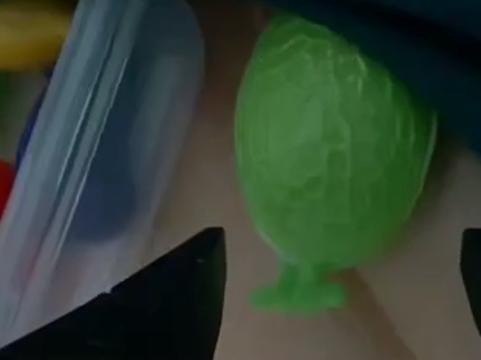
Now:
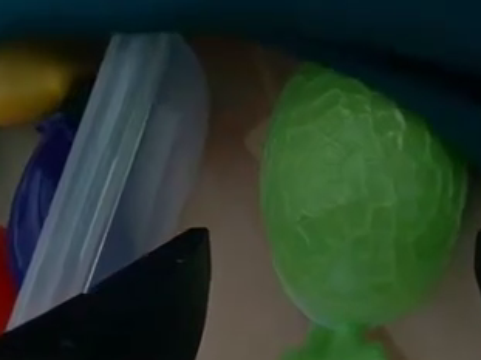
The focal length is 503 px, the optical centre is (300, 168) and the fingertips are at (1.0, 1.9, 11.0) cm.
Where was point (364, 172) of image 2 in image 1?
[322, 115]
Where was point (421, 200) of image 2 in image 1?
[378, 143]
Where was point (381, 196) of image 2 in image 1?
[337, 139]
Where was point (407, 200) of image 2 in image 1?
[363, 143]
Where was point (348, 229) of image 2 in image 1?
[305, 170]
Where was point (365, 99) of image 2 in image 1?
[329, 45]
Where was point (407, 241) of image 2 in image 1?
[363, 183]
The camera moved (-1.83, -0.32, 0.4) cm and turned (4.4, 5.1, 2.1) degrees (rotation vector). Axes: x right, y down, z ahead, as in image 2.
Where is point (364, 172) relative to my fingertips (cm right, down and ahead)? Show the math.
Same point in image 1: (322, 115)
Lens distortion: small
Without the rotation = (322, 115) rotated by (-4.4, -5.1, -2.1) degrees = (276, 154)
Shift in x = 276 - 364 = -88 px
Pixels from centre = 276 - 300 = -24 px
Depth = (focal length × move right - pixels from centre × move ahead) / shift = (503 × (-1.83) - (-24) × 0.4) / (-88) = (-920.49 - (-9.6)) / (-88) = -910.89 / (-88) = 10.4 cm
Right of the camera = (x - centre x) × depth / focal length = (364 - 300) × 10.4 / 503 = 1.3 cm
Down from the camera = (y - centre y) × depth / focal length = (172 - 168) × 10.4 / 503 = 0.1 cm
From the fingertips = (right, down, depth) - fingertips = (1.3, 0.1, 10.4) - (1.0, 1.9, 11.0) = (0.3, -1.8, -0.6) cm
Is that point where the fingertips would close? no
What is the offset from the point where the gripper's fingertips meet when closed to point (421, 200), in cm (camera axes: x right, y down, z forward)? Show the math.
Same point in image 1: (378, 143)
Lens distortion: small
Without the rotation = (378, 143) rotated by (-4.4, -5.1, -2.1) degrees = (332, 180)
Shift in x = 332 - 421 = -89 px
Pixels from centre = 332 - 300 = 32 px
Depth = (focal length × move right - pixels from centre × move ahead) / shift = (503 × (-1.83) - 32 × 0.4) / (-89) = (-920.49 - 12.8) / (-89) = -933.29 / (-89) = 10.5 cm
Right of the camera = (x - centre x) × depth / focal length = (421 - 300) × 10.5 / 503 = 2.5 cm
Down from the camera = (y - centre y) × depth / focal length = (200 - 168) × 10.5 / 503 = 0.7 cm
From the fingertips = (right, down, depth) - fingertips = (2.5, 0.7, 10.5) - (1.0, 1.9, 11.0) = (1.5, -1.2, -0.5) cm
Is that point where the fingertips would close? maybe
